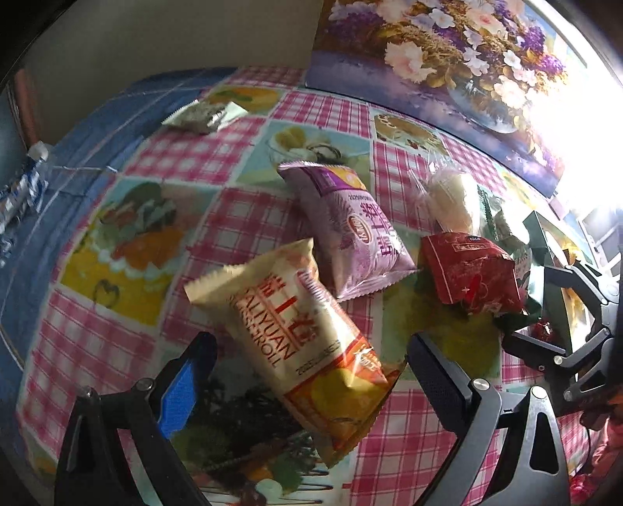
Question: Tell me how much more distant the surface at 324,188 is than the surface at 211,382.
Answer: 1.1 inches

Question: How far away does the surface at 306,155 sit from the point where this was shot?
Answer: 8.2 inches

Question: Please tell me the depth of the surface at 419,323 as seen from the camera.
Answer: 5.6 inches

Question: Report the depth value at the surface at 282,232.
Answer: 6.3 inches

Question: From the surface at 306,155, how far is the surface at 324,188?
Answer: 3.6 inches

